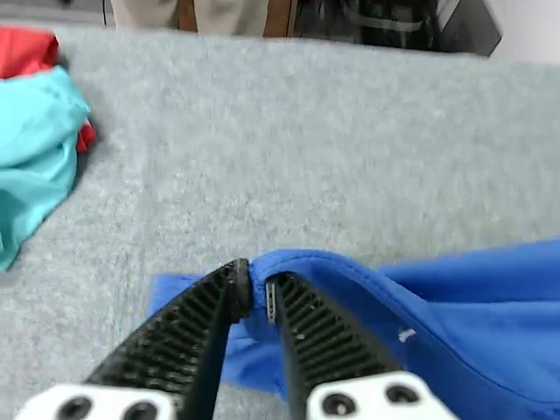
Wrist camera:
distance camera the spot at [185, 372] Somewhere near 3.3 inches.
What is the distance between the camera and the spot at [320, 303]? The spot at [320, 303] sits about 4.3 inches away.
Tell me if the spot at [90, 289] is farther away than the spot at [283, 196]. no
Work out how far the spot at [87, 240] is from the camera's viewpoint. Around 13.6 inches.
